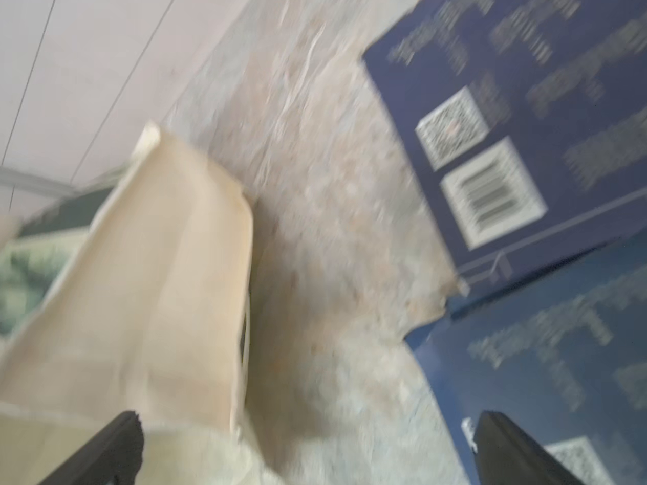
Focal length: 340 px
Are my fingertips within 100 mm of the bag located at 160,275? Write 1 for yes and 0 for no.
0
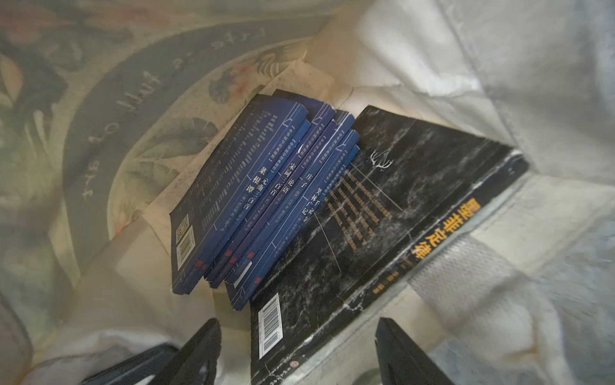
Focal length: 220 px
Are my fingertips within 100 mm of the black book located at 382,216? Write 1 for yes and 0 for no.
1
